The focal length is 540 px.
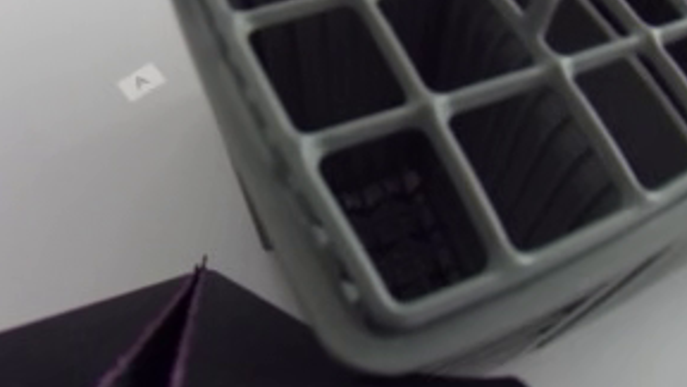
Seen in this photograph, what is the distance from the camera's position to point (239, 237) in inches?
7.15

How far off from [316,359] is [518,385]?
0.022 meters

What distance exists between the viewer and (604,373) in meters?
0.156

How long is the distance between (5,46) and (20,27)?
1.4cm

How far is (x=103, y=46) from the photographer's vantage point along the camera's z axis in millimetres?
229

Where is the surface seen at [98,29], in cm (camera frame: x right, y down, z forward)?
(-11.8, -7.9, 23.5)

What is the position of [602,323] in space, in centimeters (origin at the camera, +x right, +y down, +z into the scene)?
(8.8, 4.4, 16.4)

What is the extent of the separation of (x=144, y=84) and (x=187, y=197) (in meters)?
0.061

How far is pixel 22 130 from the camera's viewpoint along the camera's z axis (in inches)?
8.11

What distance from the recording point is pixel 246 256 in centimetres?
17.8

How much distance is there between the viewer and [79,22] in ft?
0.780

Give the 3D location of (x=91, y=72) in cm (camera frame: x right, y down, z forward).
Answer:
(-11.3, -5.4, 22.0)

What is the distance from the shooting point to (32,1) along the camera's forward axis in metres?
0.250

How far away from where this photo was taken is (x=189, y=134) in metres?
0.202

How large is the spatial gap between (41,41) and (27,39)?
0.011 meters

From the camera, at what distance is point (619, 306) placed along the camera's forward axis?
0.166 m
